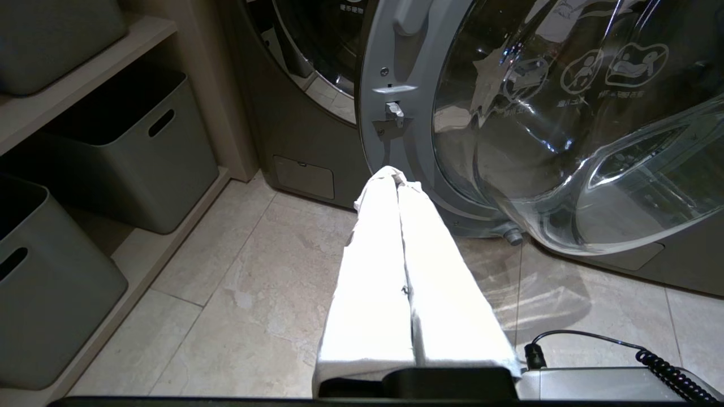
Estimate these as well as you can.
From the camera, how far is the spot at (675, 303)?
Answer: Around 0.872 meters.
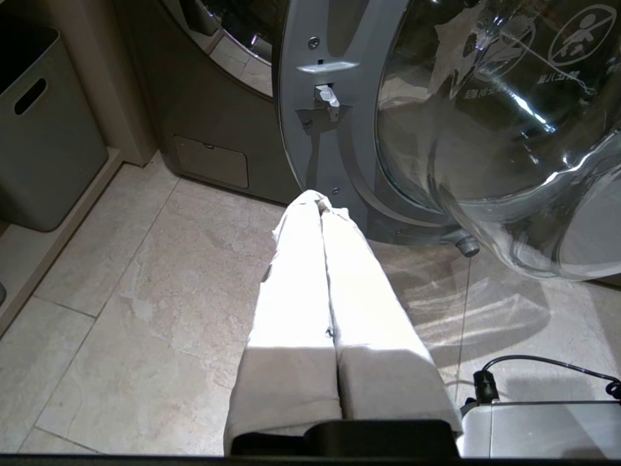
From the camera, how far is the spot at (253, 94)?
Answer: Around 0.725 meters.
